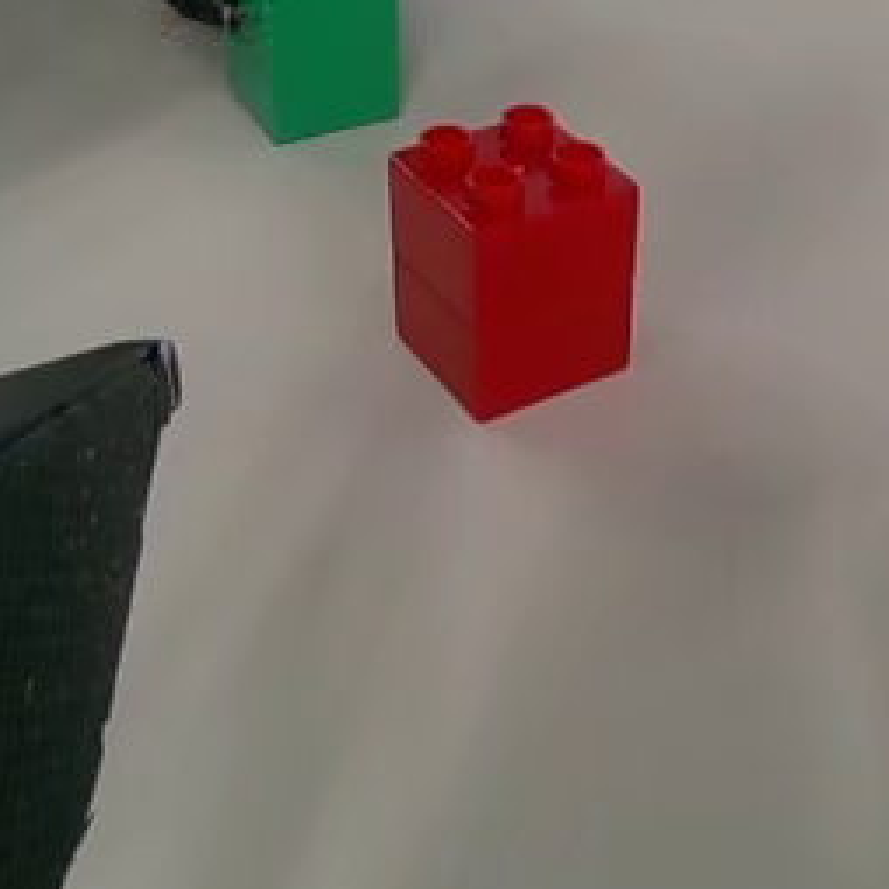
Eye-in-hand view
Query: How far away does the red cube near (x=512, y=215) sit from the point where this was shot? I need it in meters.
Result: About 0.215 m.
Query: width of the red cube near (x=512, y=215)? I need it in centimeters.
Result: About 4.1 cm.
